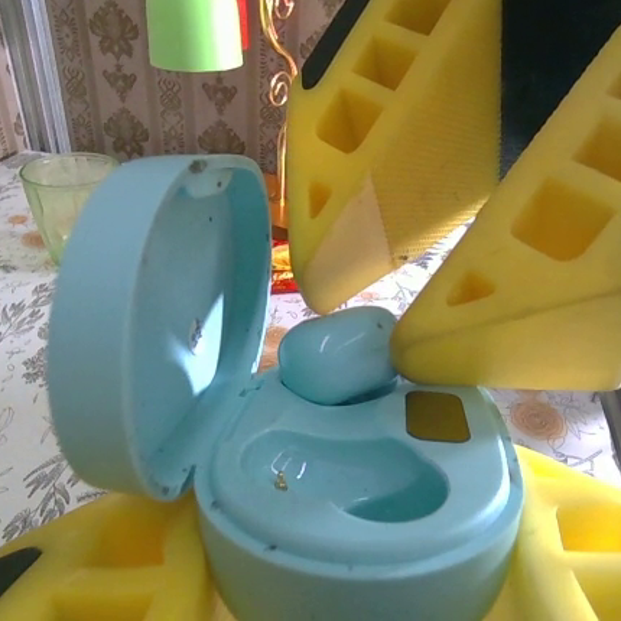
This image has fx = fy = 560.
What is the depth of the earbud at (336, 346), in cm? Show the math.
Physical size: about 1.4 cm
Endpoints: (329, 315), (351, 401)
Size in pixels = sqrt((351 - 329)^2 + (401 - 315)^2) = 89 px
Distance from the camera = focal length * physical size / size in pixels = 560 * 1.4 / 89 = 8.8 cm
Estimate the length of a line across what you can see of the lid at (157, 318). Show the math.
Physical size: about 3.7 cm
Endpoints: (129, 492), (185, 156)
Size in pixels = sqrt((185 - 129)^2 + (492 - 156)^2) = 341 px
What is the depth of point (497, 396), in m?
0.43
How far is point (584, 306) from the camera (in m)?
0.07
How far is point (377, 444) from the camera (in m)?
0.07
